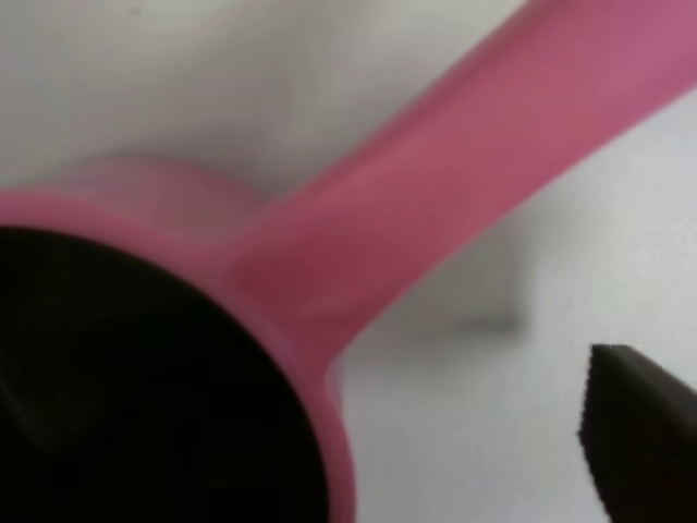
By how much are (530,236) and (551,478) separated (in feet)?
0.187

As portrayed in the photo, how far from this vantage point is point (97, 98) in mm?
132

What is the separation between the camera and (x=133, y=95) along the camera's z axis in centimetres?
13.2

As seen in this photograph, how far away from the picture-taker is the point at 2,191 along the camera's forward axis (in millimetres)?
132

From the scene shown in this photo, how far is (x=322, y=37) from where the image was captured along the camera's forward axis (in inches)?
5.09

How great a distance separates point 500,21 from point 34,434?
12.7cm

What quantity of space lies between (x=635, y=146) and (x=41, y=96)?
11.8 centimetres

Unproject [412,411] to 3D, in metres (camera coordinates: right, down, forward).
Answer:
(0.014, 0.033, 0.148)

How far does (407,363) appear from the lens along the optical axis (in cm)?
14.6

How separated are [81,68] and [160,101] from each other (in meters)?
0.016

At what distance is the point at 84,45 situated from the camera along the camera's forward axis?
5.11 inches

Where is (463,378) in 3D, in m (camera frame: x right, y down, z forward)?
(0.025, 0.026, 0.146)

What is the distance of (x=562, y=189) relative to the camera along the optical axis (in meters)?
0.136

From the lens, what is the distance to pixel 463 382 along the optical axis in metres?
0.147
